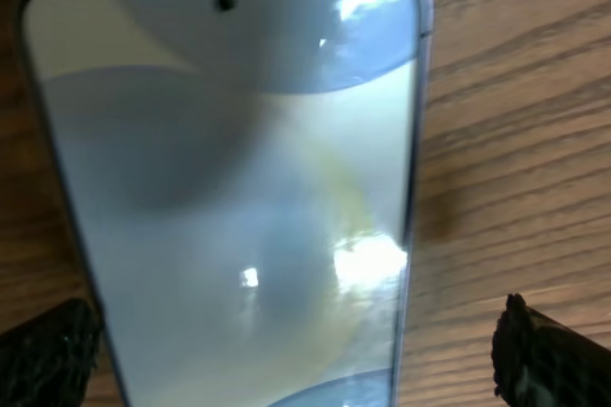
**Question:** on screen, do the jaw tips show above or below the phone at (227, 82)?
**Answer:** The jaw tips appear below the phone at (227, 82) in the photo.

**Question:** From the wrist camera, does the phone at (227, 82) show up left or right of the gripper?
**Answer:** It's left for the phone at (227, 82).

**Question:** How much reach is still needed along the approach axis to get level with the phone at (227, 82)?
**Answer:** Estimated 0.009m.

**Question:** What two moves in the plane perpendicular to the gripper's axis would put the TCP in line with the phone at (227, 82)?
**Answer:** Move the gripper 0.013m to the left and 0.053m up.

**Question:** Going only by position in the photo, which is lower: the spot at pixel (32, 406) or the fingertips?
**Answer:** In the photo, the spot at pixel (32, 406) appears lower than the fingertips.

